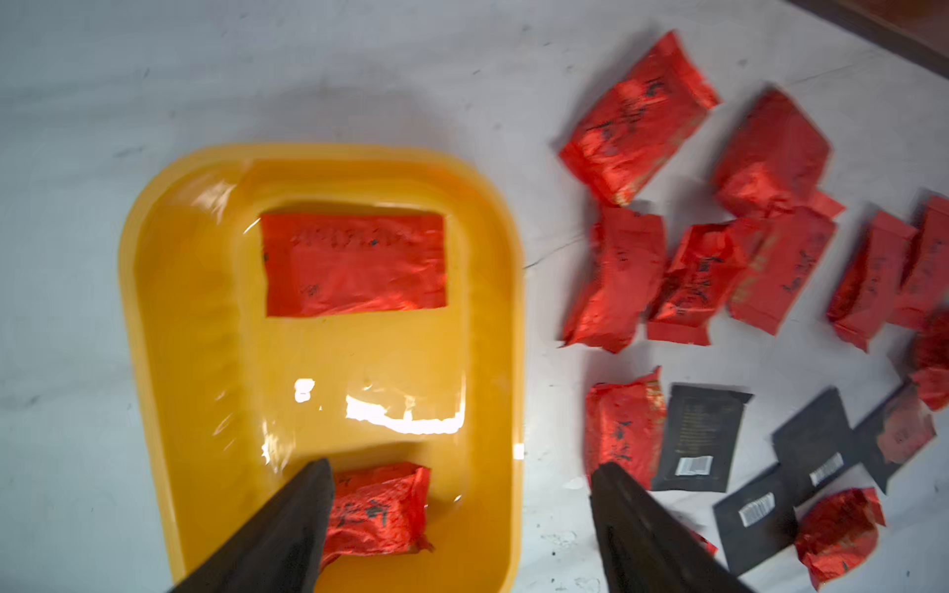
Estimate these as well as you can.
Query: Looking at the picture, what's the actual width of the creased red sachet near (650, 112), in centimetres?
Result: 5.5 cm
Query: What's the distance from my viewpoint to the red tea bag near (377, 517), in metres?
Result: 0.201 m
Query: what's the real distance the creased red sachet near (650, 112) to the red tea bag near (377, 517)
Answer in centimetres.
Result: 28.2 cm
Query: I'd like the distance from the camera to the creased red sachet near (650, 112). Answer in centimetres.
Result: 20.1 cm
